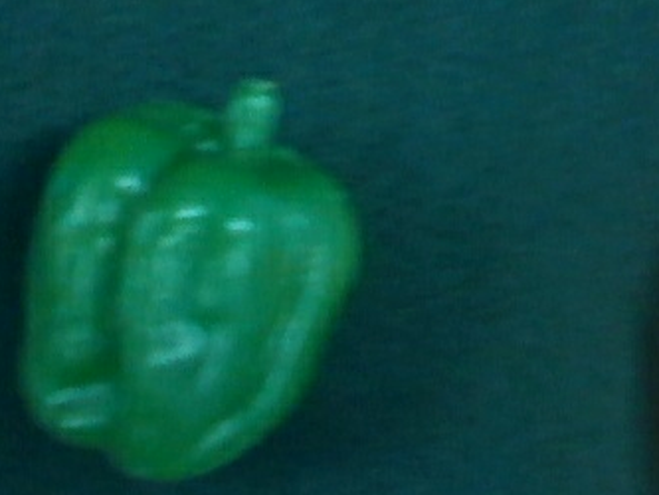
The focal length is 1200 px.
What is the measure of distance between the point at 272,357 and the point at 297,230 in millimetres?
20

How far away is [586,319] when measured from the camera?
21.3 centimetres

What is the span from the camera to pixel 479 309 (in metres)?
0.21

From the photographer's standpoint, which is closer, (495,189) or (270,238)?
(270,238)

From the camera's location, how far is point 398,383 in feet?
0.70

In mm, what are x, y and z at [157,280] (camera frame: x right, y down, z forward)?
(-25, 5, 175)

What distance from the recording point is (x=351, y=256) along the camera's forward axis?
0.621 ft

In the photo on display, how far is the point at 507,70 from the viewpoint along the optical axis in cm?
21.5

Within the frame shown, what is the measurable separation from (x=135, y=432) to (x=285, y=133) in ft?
0.20

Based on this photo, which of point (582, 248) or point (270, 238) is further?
point (582, 248)

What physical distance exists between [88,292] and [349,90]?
0.209 feet

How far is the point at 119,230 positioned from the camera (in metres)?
0.18

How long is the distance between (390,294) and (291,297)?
0.04 metres

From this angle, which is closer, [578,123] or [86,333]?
[86,333]

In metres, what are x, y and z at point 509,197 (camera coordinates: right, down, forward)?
(0.032, -0.009, 0.214)

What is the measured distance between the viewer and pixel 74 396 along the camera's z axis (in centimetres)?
19.0

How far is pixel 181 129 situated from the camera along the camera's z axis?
0.19 meters

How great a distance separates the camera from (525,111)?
0.705ft

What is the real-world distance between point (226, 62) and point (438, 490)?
0.09 m

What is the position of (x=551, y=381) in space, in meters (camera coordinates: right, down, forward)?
(0.040, 0.024, 0.213)
